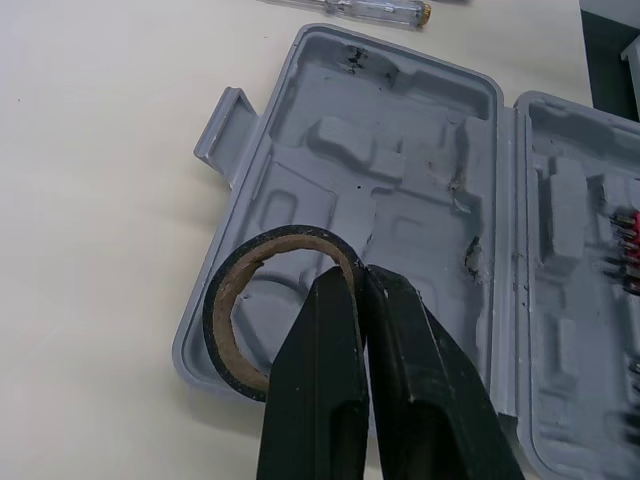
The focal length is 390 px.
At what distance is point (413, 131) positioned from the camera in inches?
8.37

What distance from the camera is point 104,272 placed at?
158mm

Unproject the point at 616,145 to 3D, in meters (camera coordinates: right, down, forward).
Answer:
(0.175, -0.057, 0.229)

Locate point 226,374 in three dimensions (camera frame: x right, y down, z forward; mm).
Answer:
(-21, 29, 86)

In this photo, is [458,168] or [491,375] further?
[458,168]

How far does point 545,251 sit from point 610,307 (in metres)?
0.042

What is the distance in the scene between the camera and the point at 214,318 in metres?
0.084

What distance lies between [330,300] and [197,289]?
8.3 centimetres

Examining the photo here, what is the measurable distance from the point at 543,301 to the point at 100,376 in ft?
0.619

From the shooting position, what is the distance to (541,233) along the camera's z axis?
0.193 metres

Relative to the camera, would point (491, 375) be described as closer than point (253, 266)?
No

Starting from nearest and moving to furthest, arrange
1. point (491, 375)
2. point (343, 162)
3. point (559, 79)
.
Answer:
point (491, 375) < point (343, 162) < point (559, 79)

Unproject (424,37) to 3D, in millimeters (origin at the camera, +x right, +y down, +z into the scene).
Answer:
(70, -137, 261)

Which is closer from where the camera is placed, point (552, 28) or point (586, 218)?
point (586, 218)

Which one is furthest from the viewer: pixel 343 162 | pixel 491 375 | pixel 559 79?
pixel 559 79

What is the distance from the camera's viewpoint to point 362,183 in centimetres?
19.0

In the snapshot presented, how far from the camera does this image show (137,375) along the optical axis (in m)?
0.143

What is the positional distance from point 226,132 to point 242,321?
0.078 meters

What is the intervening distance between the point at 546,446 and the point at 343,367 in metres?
0.128

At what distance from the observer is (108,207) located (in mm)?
171

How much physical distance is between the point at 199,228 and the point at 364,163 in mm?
83

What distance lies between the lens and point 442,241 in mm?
186

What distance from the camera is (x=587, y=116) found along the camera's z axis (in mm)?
223
